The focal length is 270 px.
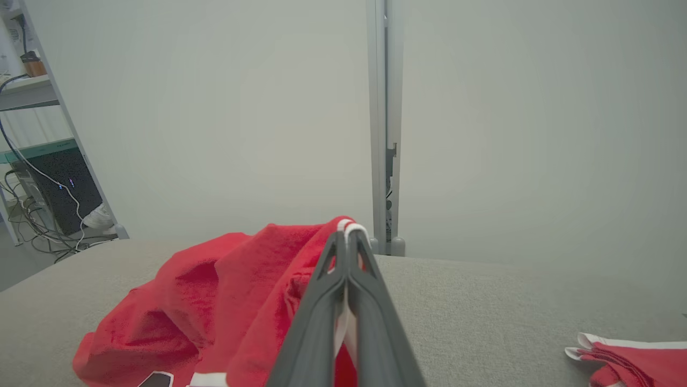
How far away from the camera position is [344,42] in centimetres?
56.3

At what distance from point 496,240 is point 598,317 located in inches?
15.30

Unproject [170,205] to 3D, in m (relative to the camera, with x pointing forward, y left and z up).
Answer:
(0.885, 0.578, 0.032)

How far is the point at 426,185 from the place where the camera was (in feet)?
2.170

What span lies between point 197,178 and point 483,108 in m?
0.793

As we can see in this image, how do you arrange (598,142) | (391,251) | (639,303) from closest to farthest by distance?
(639,303)
(598,142)
(391,251)

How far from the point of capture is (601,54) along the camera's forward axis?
46.6 cm

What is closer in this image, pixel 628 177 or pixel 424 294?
pixel 424 294

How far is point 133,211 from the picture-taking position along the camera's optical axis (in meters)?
0.942

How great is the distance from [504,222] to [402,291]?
437 millimetres

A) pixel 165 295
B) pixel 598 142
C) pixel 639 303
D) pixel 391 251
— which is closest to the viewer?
pixel 165 295

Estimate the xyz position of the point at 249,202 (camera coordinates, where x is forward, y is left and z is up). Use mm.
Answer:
(802, 282, 37)

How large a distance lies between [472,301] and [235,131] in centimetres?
67.7

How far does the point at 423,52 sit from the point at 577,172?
421 millimetres

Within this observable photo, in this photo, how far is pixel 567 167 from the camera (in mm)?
563

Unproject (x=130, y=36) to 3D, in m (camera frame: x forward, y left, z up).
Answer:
(0.663, 0.553, 0.464)

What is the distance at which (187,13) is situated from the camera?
60.7cm

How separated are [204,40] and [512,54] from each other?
684 millimetres

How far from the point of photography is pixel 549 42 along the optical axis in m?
0.481

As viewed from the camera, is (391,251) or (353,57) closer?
(353,57)

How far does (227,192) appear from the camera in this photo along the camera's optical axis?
80.4cm

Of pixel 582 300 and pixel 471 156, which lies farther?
pixel 471 156

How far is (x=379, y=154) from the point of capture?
65.3 cm
